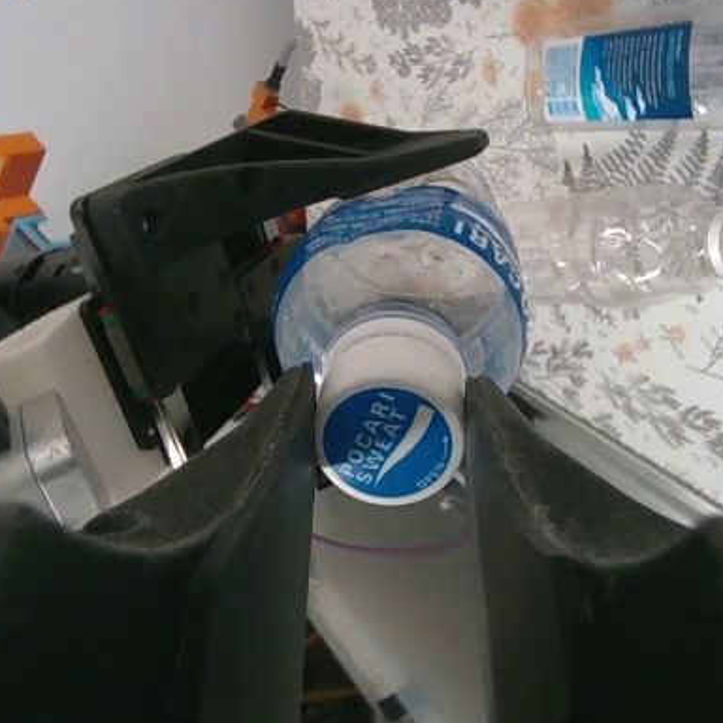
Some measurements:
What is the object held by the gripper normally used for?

Holding a drink

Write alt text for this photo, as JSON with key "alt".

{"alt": "A dark gripper holds a clear Pocari Sweat bottle by its cap, with two more clear bottles lying on a plant-patterned surface."}

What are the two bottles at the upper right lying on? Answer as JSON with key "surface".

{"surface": "a white cloth or covering with a grey and orange plant pattern"}

